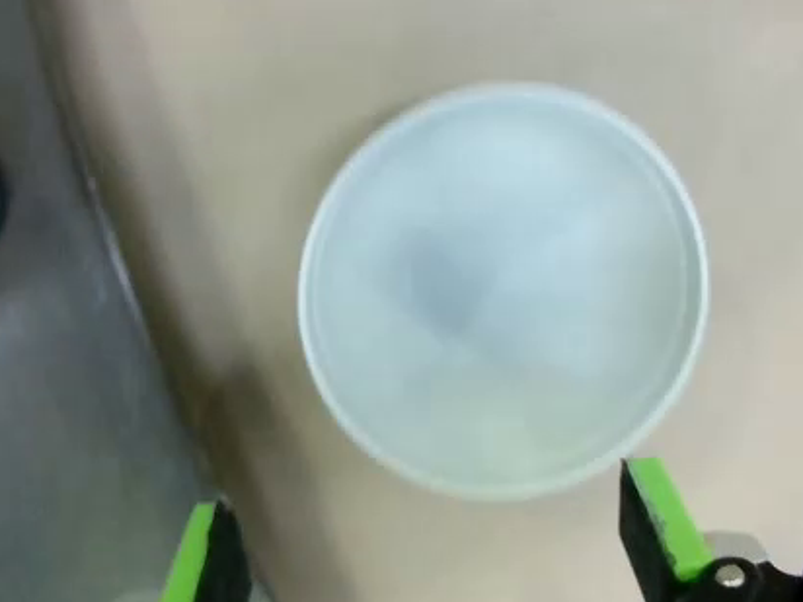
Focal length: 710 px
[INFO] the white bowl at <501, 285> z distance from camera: 0.23 m
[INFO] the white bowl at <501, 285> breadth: 0.11 m
